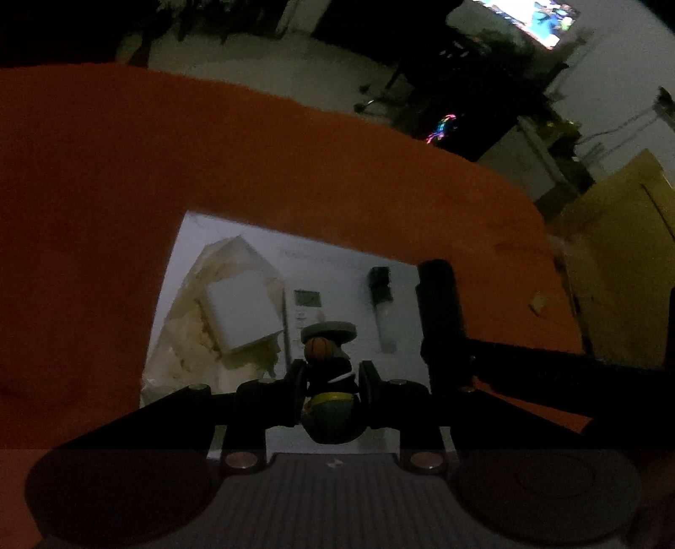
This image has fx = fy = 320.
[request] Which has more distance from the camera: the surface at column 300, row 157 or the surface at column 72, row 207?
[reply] The surface at column 300, row 157.
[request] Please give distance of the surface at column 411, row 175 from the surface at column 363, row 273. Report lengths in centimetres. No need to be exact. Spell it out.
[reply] Thirty-one centimetres.
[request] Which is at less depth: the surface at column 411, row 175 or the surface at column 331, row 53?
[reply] The surface at column 411, row 175.
